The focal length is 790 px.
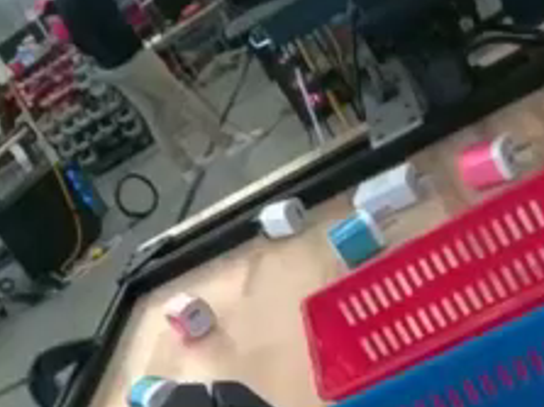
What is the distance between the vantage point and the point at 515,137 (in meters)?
0.660

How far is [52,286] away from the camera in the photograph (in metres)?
4.177

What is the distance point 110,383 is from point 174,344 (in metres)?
0.064

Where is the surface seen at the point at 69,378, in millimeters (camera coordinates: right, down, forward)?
(-179, 155, 671)

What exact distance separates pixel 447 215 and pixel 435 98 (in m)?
0.169

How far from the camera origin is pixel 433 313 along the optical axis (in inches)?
18.08

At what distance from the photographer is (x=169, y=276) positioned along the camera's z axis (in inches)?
32.03

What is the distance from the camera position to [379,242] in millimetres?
617

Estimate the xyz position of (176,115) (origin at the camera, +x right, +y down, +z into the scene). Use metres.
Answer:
(-0.590, -0.524, 4.803)

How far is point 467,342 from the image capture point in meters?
0.336

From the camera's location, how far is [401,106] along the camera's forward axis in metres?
0.798

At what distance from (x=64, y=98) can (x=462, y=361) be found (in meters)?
4.543

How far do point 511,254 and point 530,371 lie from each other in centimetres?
12.7

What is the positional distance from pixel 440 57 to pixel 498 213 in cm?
30.8

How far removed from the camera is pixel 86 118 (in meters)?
4.662

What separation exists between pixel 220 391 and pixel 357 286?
1.186 feet

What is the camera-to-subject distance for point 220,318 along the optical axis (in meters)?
0.656

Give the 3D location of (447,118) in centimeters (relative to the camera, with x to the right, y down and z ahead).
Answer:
(15.0, -7.4, 74.5)
